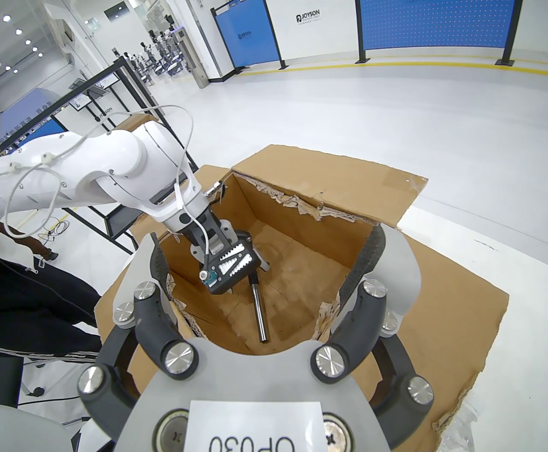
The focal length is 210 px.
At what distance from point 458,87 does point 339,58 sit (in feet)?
5.413

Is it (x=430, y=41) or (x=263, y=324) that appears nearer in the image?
(x=263, y=324)

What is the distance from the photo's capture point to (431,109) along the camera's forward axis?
144.3 centimetres

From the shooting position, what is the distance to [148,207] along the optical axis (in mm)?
281

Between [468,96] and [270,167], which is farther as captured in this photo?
[468,96]

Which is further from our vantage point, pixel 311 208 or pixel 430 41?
pixel 430 41

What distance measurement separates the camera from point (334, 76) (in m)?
2.372

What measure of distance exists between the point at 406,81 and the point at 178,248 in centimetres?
251.0

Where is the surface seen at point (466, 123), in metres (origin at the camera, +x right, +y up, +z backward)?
(1.437, 0.686, -1.243)

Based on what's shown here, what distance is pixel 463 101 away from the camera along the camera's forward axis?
1374mm

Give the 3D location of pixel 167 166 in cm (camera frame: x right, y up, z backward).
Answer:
(-11.4, 6.9, -25.5)

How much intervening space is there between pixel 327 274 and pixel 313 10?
3.459 meters

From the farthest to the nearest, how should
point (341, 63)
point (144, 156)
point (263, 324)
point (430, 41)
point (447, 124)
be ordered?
1. point (341, 63)
2. point (430, 41)
3. point (447, 124)
4. point (263, 324)
5. point (144, 156)

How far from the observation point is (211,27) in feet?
10.988

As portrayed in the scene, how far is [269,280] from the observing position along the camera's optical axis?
1.351 ft

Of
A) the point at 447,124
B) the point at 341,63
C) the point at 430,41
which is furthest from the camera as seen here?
the point at 341,63

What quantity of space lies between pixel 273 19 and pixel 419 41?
2034 mm

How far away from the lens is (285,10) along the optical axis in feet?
8.453

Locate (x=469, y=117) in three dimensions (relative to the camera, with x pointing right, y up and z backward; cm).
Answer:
(148.6, 73.8, -126.5)

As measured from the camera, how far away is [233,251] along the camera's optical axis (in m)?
0.239

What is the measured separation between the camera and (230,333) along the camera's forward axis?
0.362m

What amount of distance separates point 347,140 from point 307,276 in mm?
1521

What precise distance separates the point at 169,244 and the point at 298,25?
142.61 inches
